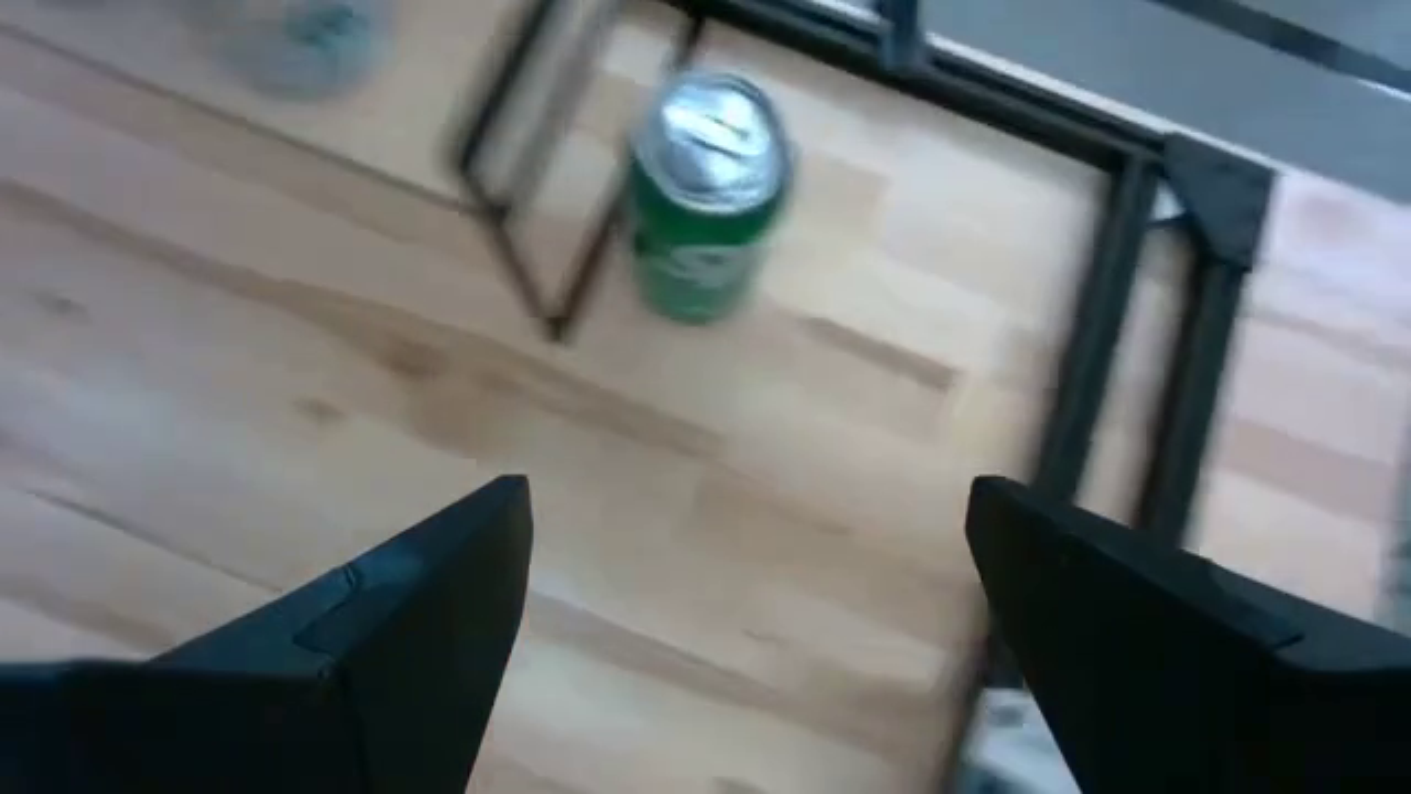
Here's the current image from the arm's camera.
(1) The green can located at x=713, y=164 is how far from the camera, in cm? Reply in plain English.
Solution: In this image, the depth of the green can located at x=713, y=164 is roughly 24.2 cm.
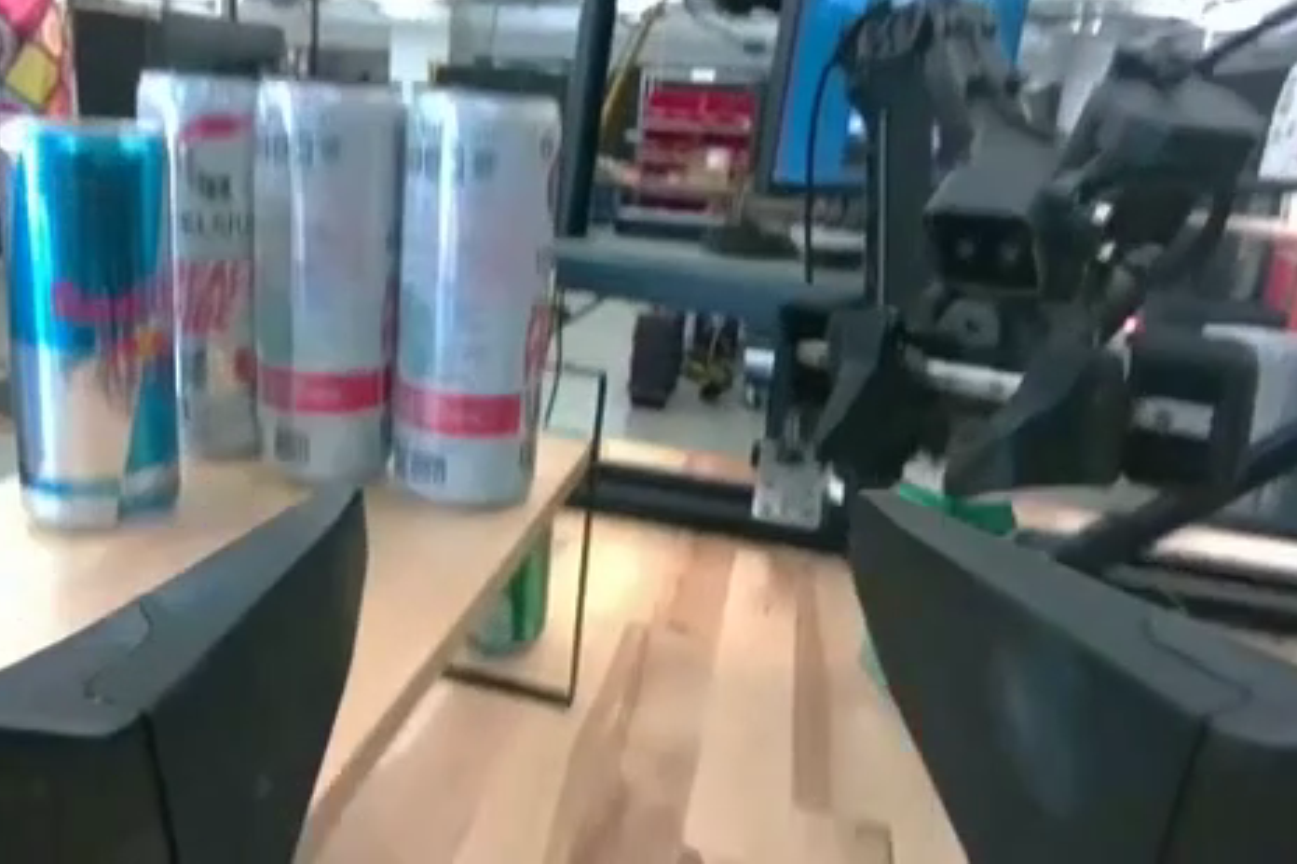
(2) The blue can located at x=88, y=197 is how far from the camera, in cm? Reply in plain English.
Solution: In this image, the depth of the blue can located at x=88, y=197 is roughly 28.3 cm.
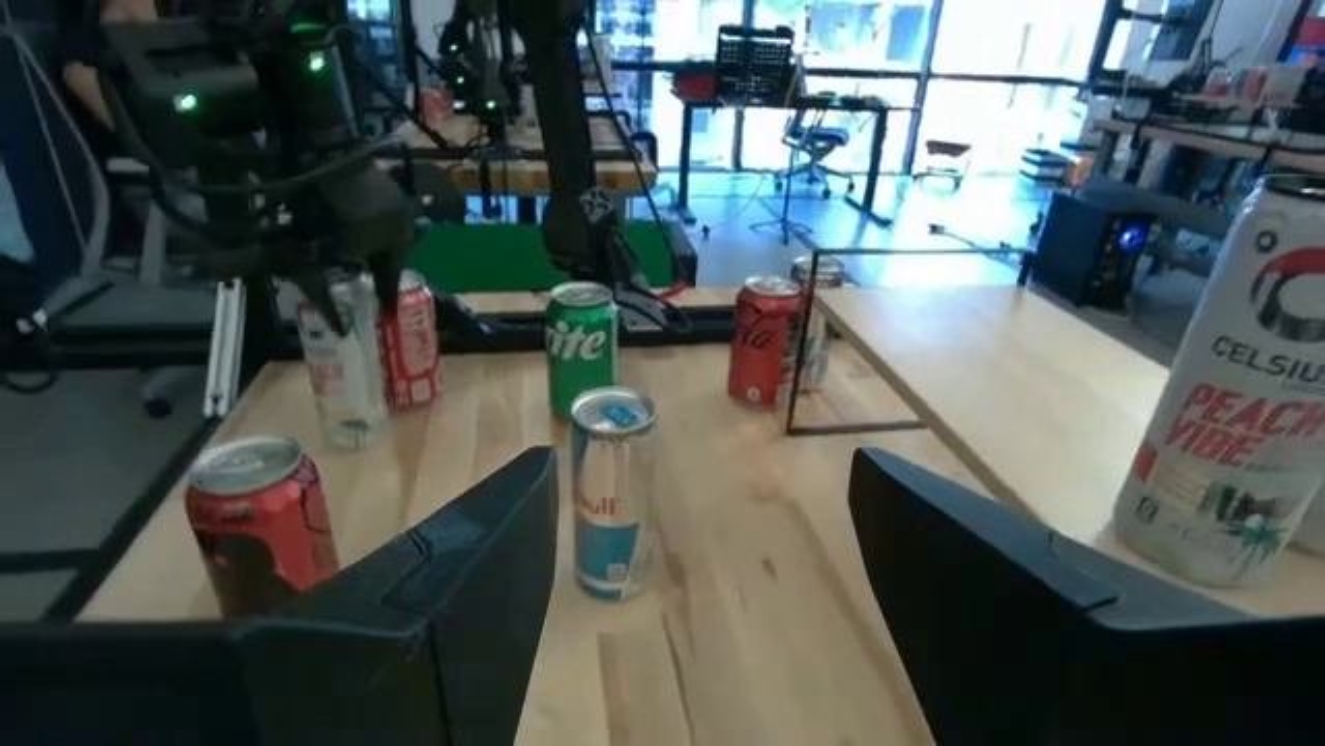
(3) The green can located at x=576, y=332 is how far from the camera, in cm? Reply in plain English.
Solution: In this image, the depth of the green can located at x=576, y=332 is roughly 59.0 cm.
